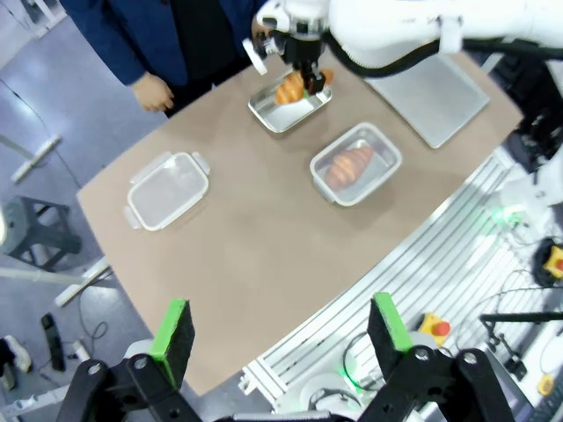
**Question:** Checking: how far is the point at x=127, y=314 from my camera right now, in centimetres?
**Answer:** Looks like 150.5 centimetres.

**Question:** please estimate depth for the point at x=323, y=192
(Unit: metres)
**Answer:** 0.669 metres, roughly.

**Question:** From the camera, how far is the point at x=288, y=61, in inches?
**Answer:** The point at x=288, y=61 sits about 21.2 inches away.

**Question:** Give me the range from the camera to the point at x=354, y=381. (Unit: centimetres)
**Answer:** Somewhere near 69.1 centimetres.

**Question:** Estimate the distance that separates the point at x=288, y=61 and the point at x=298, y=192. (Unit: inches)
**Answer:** roughly 11.6 inches

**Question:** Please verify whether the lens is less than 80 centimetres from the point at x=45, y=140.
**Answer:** No

